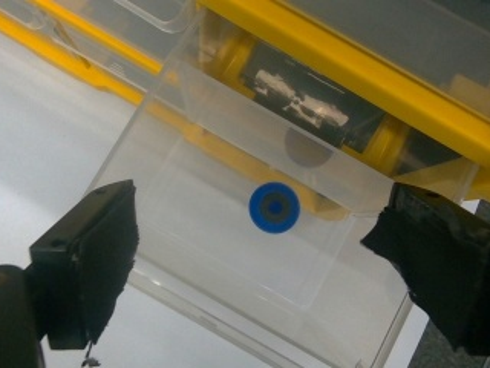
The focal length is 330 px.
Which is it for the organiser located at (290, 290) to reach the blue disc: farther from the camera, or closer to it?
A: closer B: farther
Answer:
A
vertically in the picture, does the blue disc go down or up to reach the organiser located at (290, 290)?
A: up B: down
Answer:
B
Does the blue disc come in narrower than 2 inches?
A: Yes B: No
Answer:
A
